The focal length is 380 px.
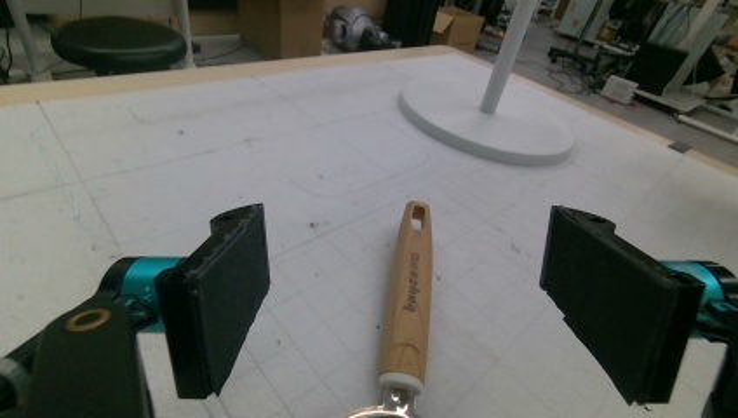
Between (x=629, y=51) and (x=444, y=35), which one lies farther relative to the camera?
(x=629, y=51)

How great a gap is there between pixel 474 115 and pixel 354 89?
0.146 meters

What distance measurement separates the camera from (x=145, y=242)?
221mm

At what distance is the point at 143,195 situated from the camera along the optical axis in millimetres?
251

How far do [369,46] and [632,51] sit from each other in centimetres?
234.1

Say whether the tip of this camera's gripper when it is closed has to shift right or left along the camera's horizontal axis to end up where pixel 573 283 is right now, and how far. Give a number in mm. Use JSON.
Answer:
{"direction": "right", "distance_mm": 38}

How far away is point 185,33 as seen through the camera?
1761mm

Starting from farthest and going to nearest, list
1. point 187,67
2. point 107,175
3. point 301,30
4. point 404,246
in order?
point 301,30 → point 187,67 → point 107,175 → point 404,246

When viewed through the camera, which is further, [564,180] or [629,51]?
[629,51]

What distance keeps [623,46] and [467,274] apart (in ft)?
12.893

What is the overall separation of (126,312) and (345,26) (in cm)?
264.7

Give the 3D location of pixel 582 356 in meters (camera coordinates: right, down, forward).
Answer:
(0.120, 0.083, 0.211)

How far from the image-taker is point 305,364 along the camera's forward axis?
0.180 meters

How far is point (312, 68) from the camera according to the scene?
0.490 m

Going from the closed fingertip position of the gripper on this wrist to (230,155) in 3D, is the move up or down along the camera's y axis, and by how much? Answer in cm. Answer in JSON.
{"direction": "up", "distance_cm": 5.0}

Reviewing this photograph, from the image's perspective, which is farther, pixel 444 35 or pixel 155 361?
pixel 444 35

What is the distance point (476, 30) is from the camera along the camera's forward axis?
265.1cm

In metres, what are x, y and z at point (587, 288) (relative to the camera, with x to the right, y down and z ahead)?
(0.048, 0.017, 0.083)

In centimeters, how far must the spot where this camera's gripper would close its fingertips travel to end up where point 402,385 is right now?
9.0

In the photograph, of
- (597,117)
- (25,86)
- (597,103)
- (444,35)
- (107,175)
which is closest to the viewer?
(107,175)

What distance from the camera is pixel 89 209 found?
234 mm

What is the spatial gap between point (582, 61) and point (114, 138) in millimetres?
3789

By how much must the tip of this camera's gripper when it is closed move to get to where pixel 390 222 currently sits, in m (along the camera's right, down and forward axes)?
(0.006, 0.002, 0.162)

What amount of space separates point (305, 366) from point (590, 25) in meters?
4.122

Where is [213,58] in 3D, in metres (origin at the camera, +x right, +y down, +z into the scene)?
(-0.894, -0.862, 2.153)

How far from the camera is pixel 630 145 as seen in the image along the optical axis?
1.572 ft

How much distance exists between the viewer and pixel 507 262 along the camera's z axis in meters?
0.262
